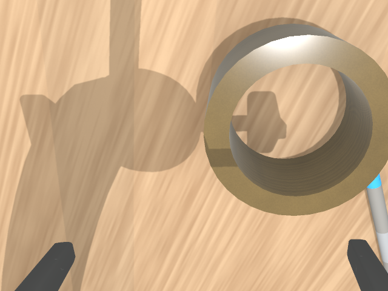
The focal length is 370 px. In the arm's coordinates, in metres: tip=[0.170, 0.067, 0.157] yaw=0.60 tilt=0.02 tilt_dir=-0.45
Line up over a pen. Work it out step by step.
Pen: at (382, 226)
Spot straight below the gripper: (216, 170)
Gap right in the picture ≈ 0.118 m
Gap up in the picture ≈ -0.069 m
Picture right, in the arm's axes = (cos(yaw), sin(yaw)) = (cos(0.60), sin(0.60)) = (0.825, 0.565)
Picture up, in the arm's axes = (-sin(yaw), cos(yaw)) = (-0.565, 0.825)
Move = gap right × picture right + gap up × picture up = 0.118 × (0.825, 0.565) + (-0.069) × (-0.565, 0.825) = (0.136, 0.010) m
New position = tip + move = (0.170, 0.067) + (0.136, 0.010) = (0.306, 0.077) m
Distance to move = √(0.136² + 0.010²) = 0.136 m
Lined up already (within 0.02 m)? 0.136 ≥ 0.02, so no
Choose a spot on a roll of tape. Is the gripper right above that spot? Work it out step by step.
Roll of tape: at (318, 168)
Spot straight below the gripper: (216, 170)
Gap right in the picture ≈ 0.064 m
Gap up in the picture ≈ -0.013 m
Picture right, in the arm's axes = (cos(yaw), sin(yaw)) = (cos(0.60), sin(0.60)) = (0.825, 0.565)
Picture up, in the arm's axes = (-sin(yaw), cos(yaw)) = (-0.565, 0.825)
Move = gap right × picture right + gap up × picture up = 0.064 × (0.825, 0.565) + (-0.013) × (-0.565, 0.825) = (0.060, 0.025) m
New position = tip + move = (0.170, 0.067) + (0.060, 0.025) = (0.230, 0.092) m
Distance to move = √(0.060² + 0.025²) = 0.065 m
Lined up (within 0.02 m)? 0.065 ≥ 0.02, so no
